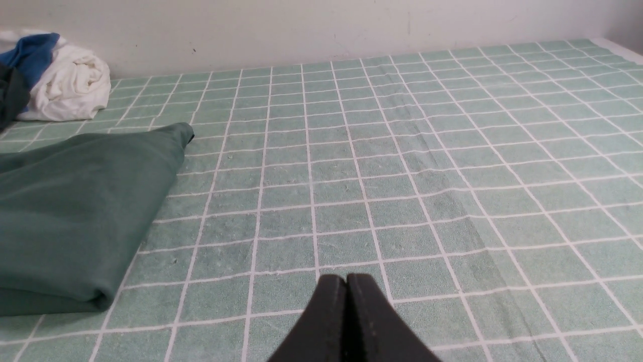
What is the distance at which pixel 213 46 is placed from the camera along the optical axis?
0.747 meters

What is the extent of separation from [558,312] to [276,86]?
0.510 meters

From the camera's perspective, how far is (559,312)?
29.8 cm

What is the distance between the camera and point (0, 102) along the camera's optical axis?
585 mm

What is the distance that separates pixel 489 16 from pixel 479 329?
2.012 feet

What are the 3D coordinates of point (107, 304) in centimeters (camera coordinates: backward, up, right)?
(-32.5, -8.2, -15.8)

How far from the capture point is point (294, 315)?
31.4 centimetres

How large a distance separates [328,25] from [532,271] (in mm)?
543

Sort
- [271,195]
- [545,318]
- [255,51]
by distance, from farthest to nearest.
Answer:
[255,51], [271,195], [545,318]

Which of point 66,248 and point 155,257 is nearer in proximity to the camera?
point 66,248

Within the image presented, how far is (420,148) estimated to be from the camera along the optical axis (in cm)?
50.0

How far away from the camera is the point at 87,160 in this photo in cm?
40.6

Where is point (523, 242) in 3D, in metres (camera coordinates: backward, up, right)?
(-0.359, -0.042, 0.151)

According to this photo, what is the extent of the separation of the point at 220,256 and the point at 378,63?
48.7 centimetres

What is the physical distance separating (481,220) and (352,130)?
0.217 m

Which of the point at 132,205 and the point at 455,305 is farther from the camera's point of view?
the point at 132,205

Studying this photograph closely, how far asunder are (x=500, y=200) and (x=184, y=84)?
51.8cm

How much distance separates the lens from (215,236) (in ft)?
1.282

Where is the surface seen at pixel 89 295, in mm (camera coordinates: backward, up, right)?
(-304, -70, -160)

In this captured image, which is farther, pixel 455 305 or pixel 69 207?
pixel 69 207

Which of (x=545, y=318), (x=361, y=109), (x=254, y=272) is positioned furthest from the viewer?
(x=361, y=109)

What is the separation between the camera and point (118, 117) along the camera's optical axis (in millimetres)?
616

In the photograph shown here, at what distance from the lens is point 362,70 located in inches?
28.45
